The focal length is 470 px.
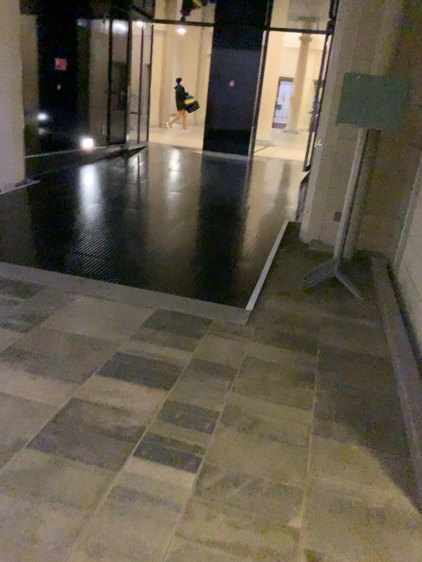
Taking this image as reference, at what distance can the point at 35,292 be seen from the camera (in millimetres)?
3529

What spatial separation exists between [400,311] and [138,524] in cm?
289

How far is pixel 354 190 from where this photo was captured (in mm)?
4652

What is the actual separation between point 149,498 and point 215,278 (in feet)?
8.11

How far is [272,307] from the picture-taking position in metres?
3.71

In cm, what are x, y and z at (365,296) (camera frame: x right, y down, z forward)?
(135, 19, 407)

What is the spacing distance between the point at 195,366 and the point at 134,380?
39 cm

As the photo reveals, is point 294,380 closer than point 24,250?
Yes

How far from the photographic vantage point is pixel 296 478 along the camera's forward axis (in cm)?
201

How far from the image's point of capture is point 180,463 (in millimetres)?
2027

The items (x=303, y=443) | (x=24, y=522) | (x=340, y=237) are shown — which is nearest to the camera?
(x=24, y=522)

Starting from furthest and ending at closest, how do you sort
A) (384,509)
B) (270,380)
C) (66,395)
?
1. (270,380)
2. (66,395)
3. (384,509)

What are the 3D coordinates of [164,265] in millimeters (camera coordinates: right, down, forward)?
(-414, -84, 4277)

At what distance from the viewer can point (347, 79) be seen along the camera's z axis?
3740 millimetres

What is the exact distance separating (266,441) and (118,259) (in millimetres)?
2536

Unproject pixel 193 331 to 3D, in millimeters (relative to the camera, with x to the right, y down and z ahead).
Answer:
(-115, 389, 3207)

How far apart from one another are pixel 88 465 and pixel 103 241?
9.55 feet

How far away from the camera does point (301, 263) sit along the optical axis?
186 inches

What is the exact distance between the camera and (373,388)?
2752 millimetres

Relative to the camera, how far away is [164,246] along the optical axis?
4672mm

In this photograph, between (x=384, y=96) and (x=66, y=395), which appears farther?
(x=384, y=96)

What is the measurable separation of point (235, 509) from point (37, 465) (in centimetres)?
83

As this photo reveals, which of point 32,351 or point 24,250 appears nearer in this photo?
point 32,351
